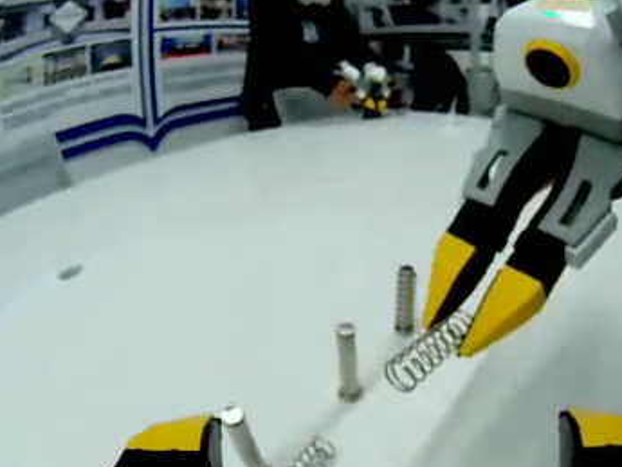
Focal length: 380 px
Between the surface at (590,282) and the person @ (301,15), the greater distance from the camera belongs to the person @ (301,15).
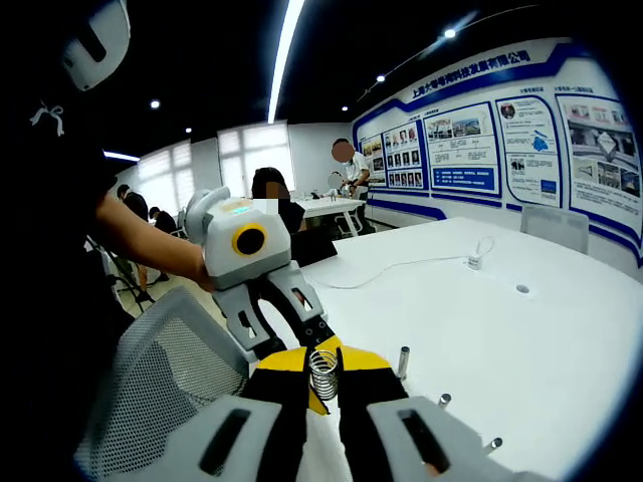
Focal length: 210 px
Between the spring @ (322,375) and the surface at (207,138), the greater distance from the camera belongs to the surface at (207,138).
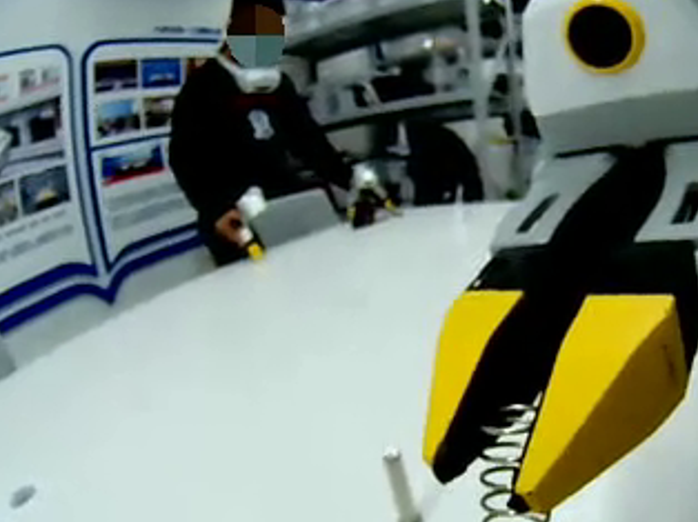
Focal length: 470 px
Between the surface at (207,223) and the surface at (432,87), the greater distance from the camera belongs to the surface at (432,87).
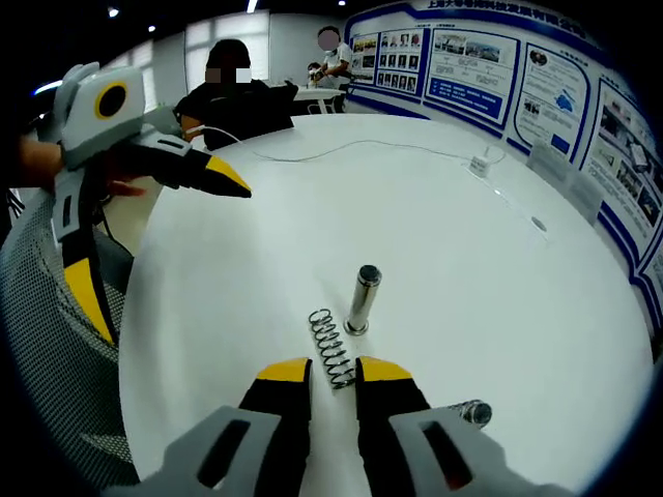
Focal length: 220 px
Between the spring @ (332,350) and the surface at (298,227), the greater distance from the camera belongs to the surface at (298,227).
